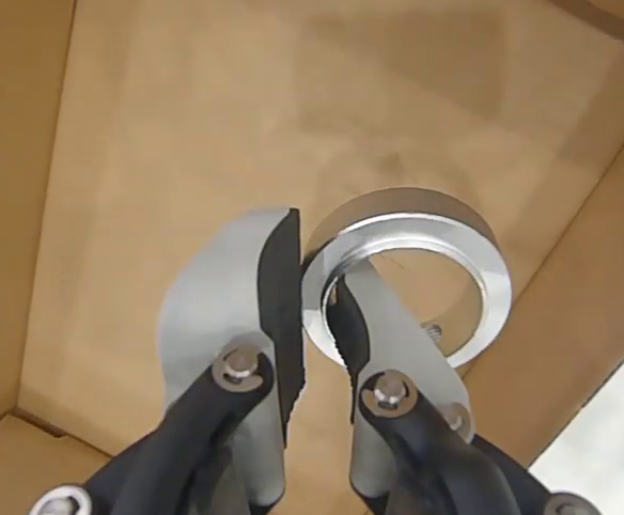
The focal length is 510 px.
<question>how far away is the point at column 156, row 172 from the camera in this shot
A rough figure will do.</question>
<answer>21 centimeters</answer>
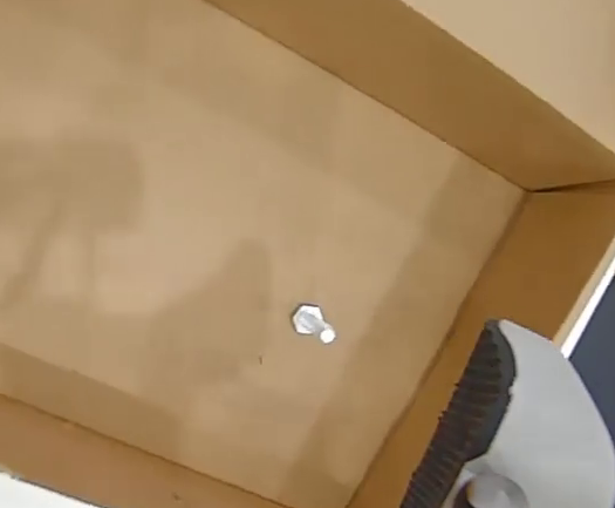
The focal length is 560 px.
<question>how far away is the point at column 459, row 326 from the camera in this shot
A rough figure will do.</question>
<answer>30 centimeters</answer>
